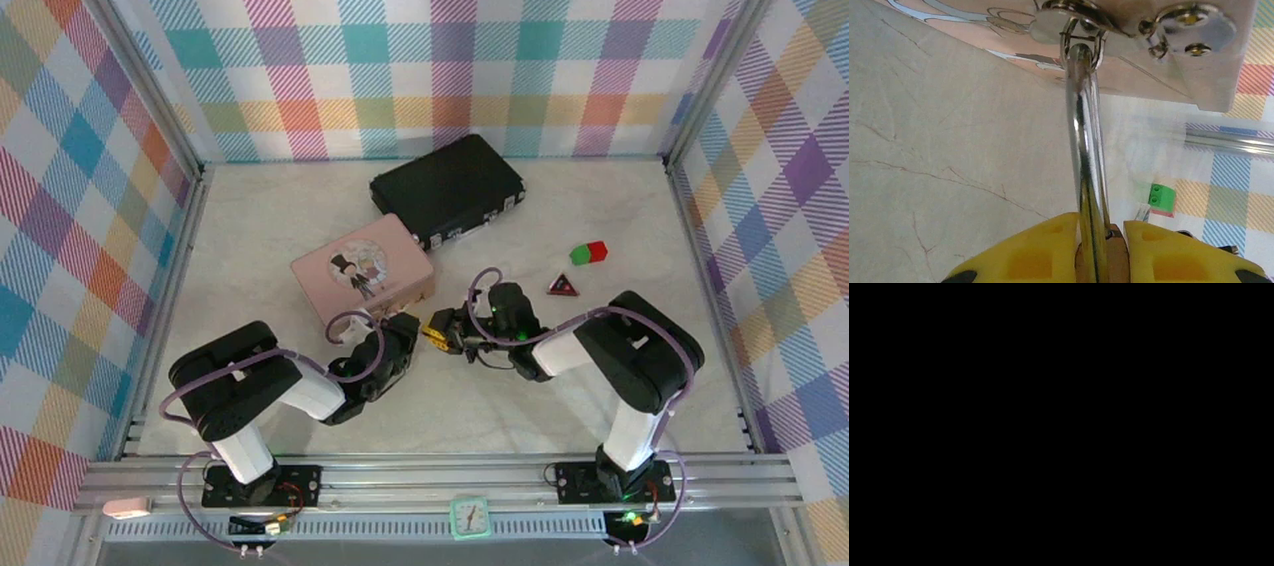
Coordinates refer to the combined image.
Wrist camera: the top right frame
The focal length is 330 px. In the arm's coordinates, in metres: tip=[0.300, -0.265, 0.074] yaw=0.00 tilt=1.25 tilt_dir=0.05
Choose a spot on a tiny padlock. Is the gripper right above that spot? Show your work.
Tiny padlock: pixel (1086, 137)
Where the gripper would land: (947, 198)
Error right in the picture ≈ -0.016 m, after correcting for the viewing angle (in raw pixels, the point is right of the landing spot)
Error up in the picture ≈ 0.040 m
Picture right, in the arm's axes = (cos(yaw), sin(yaw)) = (cos(0.00), sin(0.00)) = (1.000, 0.000)
Picture up, in the arm's axes = (-sin(yaw), cos(yaw)) = (0.000, 1.000)
Move = error right × picture right + error up × picture up = -0.016 × (1.000, 0.000) + 0.040 × (0.000, 1.000) = (-0.016, 0.040) m
Target = tip + move = (0.300, -0.265) + (-0.016, 0.040) = (0.284, -0.225) m
Distance to move = √((-0.016)² + 0.040²) = 0.043 m
Lined up (within 0.02 m)? 0.043 ≥ 0.02, so no
